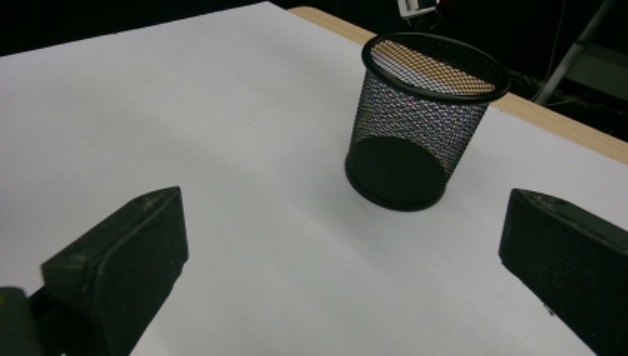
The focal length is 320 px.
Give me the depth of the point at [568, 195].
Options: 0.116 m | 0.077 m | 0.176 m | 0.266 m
0.266 m
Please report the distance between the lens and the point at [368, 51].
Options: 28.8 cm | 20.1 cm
20.1 cm
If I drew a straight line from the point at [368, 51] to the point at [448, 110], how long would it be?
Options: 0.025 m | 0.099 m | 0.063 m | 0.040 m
0.063 m
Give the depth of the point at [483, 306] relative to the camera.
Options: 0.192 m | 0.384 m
0.192 m
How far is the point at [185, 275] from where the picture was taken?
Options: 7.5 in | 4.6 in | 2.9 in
7.5 in
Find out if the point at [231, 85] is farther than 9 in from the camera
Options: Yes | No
Yes
